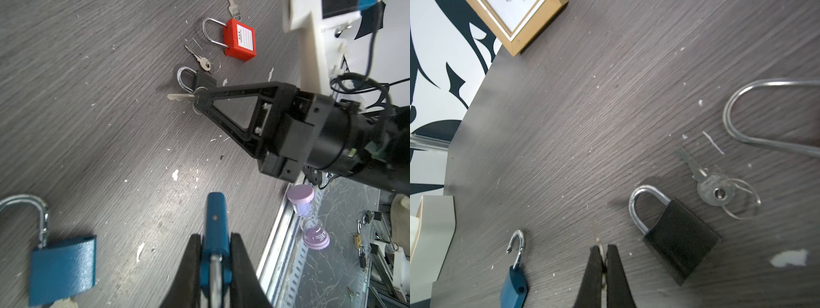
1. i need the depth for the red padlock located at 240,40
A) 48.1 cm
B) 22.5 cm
B) 22.5 cm
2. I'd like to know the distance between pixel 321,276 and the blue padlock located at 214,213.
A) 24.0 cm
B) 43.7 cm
B) 43.7 cm
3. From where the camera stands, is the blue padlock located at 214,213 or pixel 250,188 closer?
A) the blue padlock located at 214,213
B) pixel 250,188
A) the blue padlock located at 214,213
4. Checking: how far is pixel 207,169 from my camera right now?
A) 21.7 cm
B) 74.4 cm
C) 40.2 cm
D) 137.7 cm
A) 21.7 cm
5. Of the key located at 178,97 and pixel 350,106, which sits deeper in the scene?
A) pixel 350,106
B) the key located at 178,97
B) the key located at 178,97
